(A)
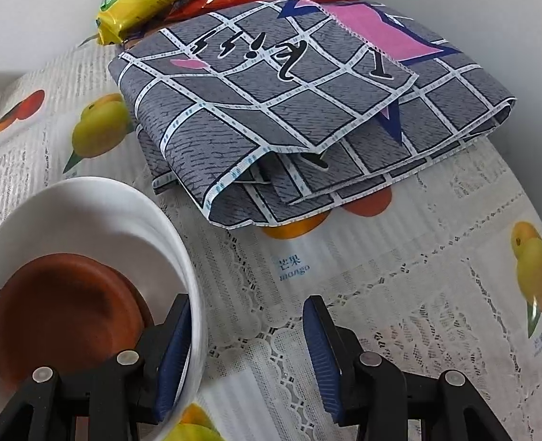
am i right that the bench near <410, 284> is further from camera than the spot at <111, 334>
Yes
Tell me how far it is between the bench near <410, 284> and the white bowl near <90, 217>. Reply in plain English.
Between the bench near <410, 284> and the white bowl near <90, 217>, the distance is 164 millimetres.
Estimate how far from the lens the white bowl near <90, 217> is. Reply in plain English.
The photo places the white bowl near <90, 217> at a depth of 119 millimetres.
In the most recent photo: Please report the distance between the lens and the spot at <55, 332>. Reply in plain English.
The photo places the spot at <55, 332> at a depth of 90 millimetres.
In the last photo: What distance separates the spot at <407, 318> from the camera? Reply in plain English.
The camera is separated from the spot at <407, 318> by 135 millimetres.
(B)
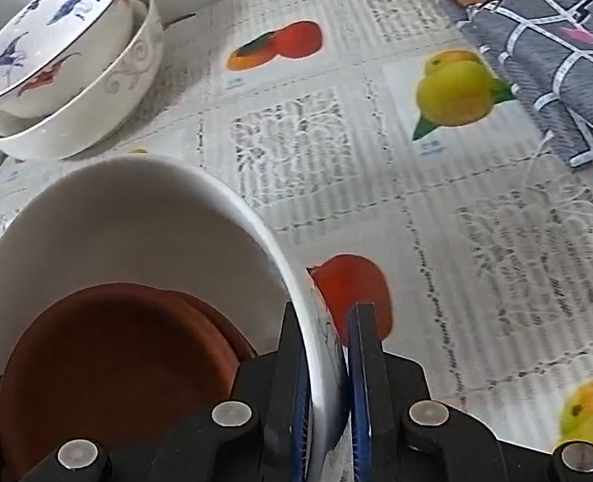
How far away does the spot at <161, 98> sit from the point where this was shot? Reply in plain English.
The distance from the camera to the spot at <161, 98> is 401 millimetres.
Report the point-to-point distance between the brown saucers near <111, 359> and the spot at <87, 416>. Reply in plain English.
Measured in 3D, the distance from the brown saucers near <111, 359> to the spot at <87, 416> is 17 millimetres.
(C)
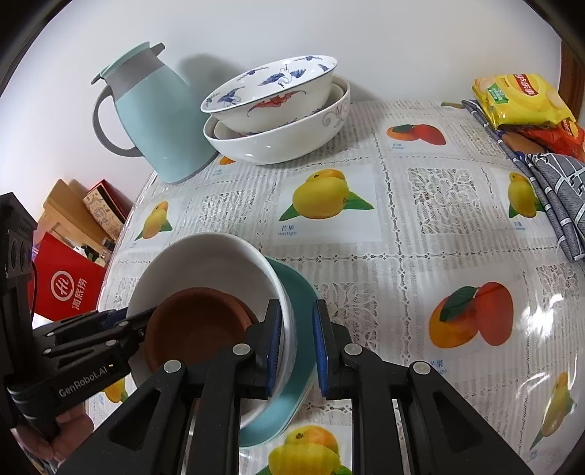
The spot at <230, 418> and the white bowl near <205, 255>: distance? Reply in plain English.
From the spot at <230, 418> to the white bowl near <205, 255> it is 116 millimetres.
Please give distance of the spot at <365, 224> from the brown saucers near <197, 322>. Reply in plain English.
distance from the spot at <365, 224> to the brown saucers near <197, 322> is roughly 155 millimetres
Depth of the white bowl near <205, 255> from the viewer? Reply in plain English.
The distance between the lens and the white bowl near <205, 255> is 145 millimetres.
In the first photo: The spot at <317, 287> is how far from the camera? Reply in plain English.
The distance from the camera to the spot at <317, 287> is 145 millimetres.
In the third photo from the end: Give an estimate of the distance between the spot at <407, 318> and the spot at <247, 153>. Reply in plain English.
distance from the spot at <407, 318> to the spot at <247, 153> is roughly 113 millimetres
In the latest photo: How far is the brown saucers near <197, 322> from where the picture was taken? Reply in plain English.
The brown saucers near <197, 322> sit 127 millimetres from the camera.
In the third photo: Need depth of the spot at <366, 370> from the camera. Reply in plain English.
Measured from the camera, the spot at <366, 370> is 66 millimetres away.
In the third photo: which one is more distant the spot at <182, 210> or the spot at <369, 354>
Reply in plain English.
Between the spot at <182, 210> and the spot at <369, 354>, the greater distance from the camera belongs to the spot at <182, 210>.
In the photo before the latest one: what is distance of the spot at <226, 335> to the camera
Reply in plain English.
Seen from the camera, the spot at <226, 335> lies at a depth of 116 millimetres.
